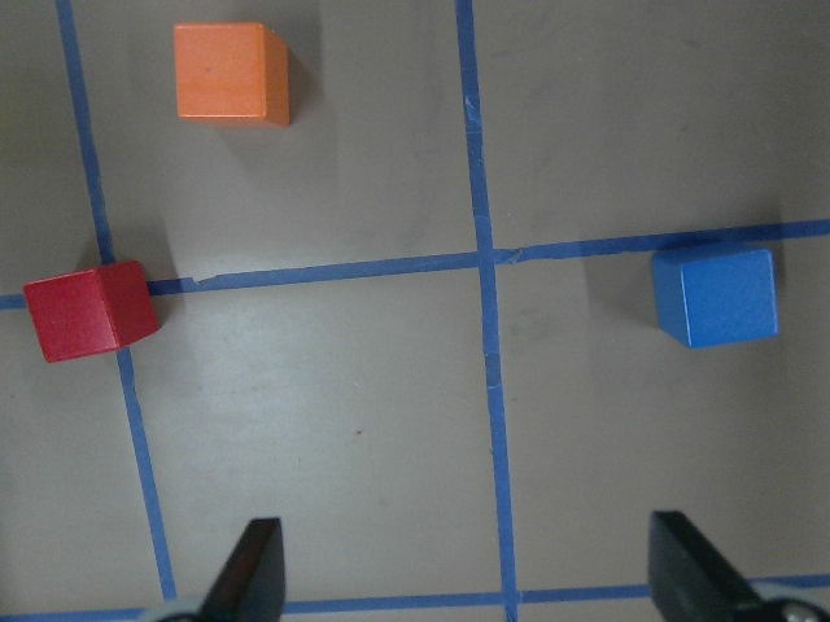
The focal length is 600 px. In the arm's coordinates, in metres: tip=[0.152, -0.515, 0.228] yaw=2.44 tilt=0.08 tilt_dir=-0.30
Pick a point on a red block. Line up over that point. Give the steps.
Red block: pixel (87, 311)
Going straight down, the gripper lands at: (462, 356)
Offset right in the image ≈ -0.218 m
Offset up in the image ≈ 0.038 m
Image right, in the arm's axes = (cos(yaw), sin(yaw)) = (cos(2.44), sin(2.44)) = (-0.764, 0.645)
Image up, in the arm's axes = (-sin(yaw), cos(yaw)) = (-0.645, -0.764)
Move = offset right × image right + offset up × image up = -0.218 × (-0.764, 0.645) + 0.038 × (-0.645, -0.764) = (0.142, -0.170) m
Goal = tip + move = (0.152, -0.515) + (0.142, -0.170) = (0.294, -0.685) m
Length of the move = √(0.142² + (-0.170)²) = 0.222 m
Lined up to begin with (within 0.02 m)? 0.222 ≥ 0.02, so no
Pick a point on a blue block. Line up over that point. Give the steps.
Blue block: pixel (713, 288)
Going straight down, the gripper lands at: (462, 356)
Offset right in the image ≈ 0.137 m
Offset up in the image ≈ 0.048 m
Image right, in the arm's axes = (cos(yaw), sin(yaw)) = (cos(2.44), sin(2.44)) = (-0.764, 0.645)
Image up, in the arm's axes = (-sin(yaw), cos(yaw)) = (-0.645, -0.764)
Move = offset right × image right + offset up × image up = 0.137 × (-0.764, 0.645) + 0.048 × (-0.645, -0.764) = (-0.136, 0.052) m
Goal = tip + move = (0.152, -0.515) + (-0.136, 0.052) = (0.016, -0.463) m
Length of the move = √((-0.136)² + 0.052²) = 0.146 m
Lined up to begin with (within 0.02 m)? 0.146 ≥ 0.02, so no
